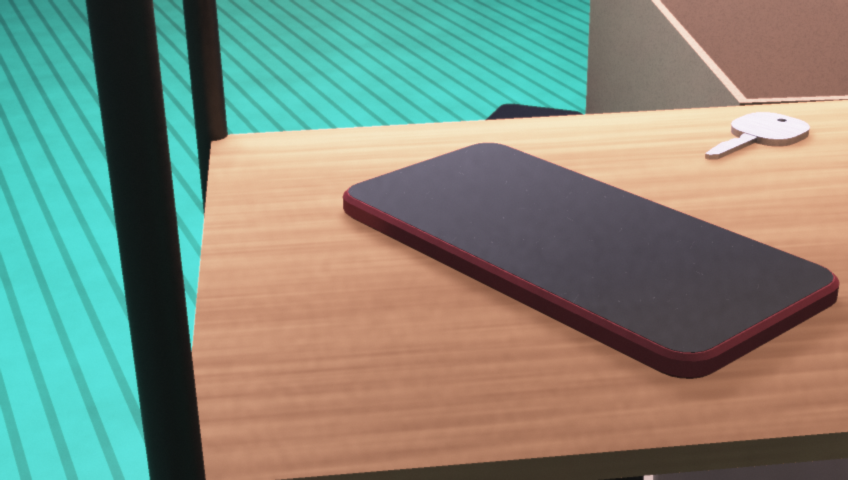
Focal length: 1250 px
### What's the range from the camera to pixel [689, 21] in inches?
about 39 inches

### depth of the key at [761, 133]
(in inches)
about 20 inches

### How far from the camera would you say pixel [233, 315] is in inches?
about 15 inches

